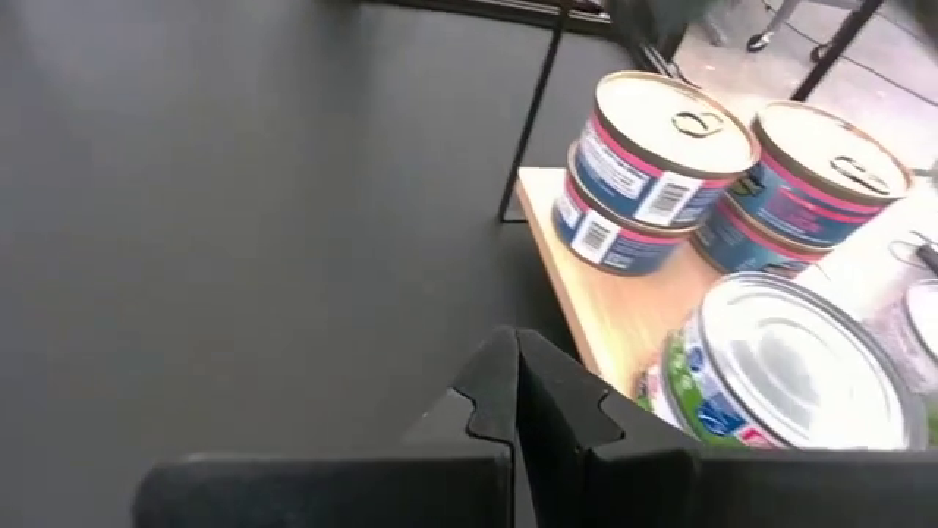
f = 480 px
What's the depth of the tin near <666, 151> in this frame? 23.1 cm
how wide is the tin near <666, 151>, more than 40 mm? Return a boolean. True
